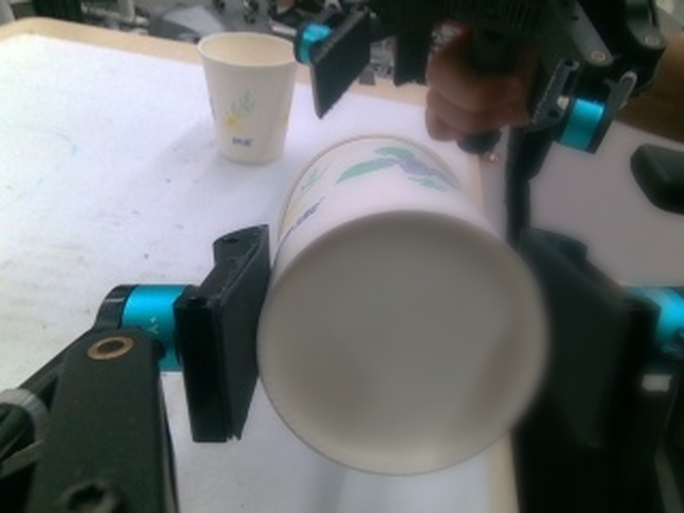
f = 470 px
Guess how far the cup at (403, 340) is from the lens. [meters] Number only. 0.083
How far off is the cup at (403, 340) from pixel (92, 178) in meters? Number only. 0.316
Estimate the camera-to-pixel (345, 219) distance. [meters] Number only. 0.078
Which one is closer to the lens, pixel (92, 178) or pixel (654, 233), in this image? pixel (92, 178)
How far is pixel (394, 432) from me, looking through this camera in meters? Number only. 0.087
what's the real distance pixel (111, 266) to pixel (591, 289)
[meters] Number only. 0.257
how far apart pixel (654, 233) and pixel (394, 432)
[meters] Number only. 1.442
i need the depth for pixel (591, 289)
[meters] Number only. 0.077
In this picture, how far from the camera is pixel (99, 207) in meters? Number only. 0.305
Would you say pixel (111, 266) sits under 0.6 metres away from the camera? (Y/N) Y
